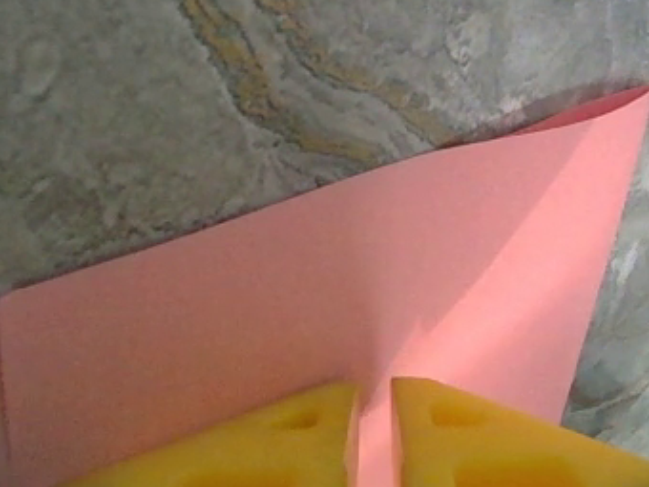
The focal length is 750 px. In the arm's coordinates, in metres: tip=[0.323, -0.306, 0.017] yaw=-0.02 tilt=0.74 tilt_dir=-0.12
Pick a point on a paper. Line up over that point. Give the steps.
Paper: pixel (451, 264)
Where the gripper would land: (354, 407)
Offset right in the image ≈ 0.017 m
Offset up in the image ≈ 0.014 m
Image right, in the arm's axes = (cos(yaw), sin(yaw)) = (cos(-0.02), sin(-0.02)) = (1.000, -0.020)
Image up, in the arm's axes = (-sin(yaw), cos(yaw)) = (0.020, 1.000)
Move = offset right * image right + offset up * image up = 0.017 * (1.000, -0.020) + 0.014 * (0.020, 1.000) = (0.017, 0.014) m
Goal = tip + move = (0.323, -0.306) + (0.017, 0.014) = (0.340, -0.292) m
Distance to move = sqrt(0.017^2 + 0.014^2) = 0.022 m
Lined up already (within 0.02 m)? 0.022 >= 0.02, so no
